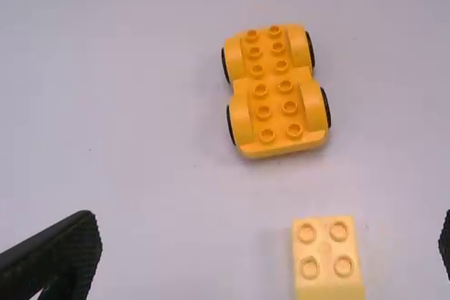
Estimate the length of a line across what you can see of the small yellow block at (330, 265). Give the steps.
True size ≈ 3.3 cm
Edge pixels: (292, 267), (359, 264)
Size in the image = √((359 − 292)² + (267 − 264)²) = 67 px
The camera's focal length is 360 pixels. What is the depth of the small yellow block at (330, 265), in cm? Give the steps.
Distance from the camera = focal length × true size ÷ size in the image = 360 × 3.3 ÷ 67 = 17.7 cm
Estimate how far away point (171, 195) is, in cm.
22.3
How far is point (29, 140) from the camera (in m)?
0.26
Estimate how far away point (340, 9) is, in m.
0.29
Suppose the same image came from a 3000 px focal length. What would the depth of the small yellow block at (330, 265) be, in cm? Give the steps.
Distance from the camera = focal length × true size ÷ size in the image = 3000 × 3.3 ÷ 67 = 147.8 cm
